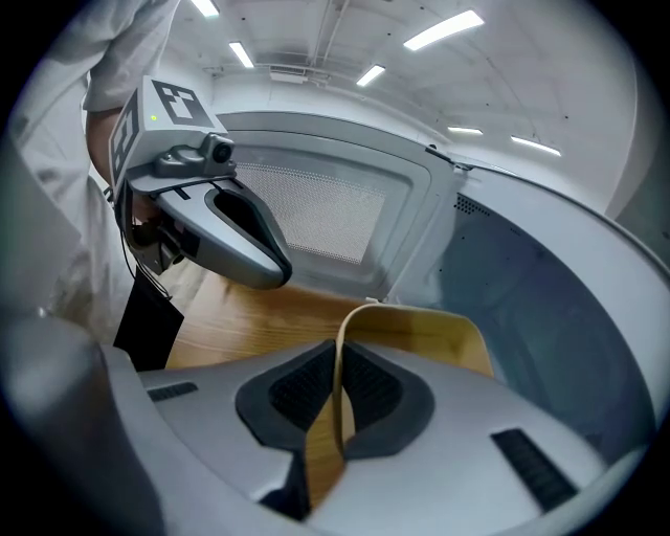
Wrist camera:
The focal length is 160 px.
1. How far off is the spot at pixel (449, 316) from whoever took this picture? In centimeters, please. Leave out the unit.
13
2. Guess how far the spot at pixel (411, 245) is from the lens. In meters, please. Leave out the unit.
0.20
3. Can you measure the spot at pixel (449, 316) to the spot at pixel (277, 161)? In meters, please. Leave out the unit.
0.25
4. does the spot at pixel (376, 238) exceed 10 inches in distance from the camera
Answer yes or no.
no
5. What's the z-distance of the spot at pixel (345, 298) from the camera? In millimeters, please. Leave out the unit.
274
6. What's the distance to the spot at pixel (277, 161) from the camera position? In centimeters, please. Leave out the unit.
16
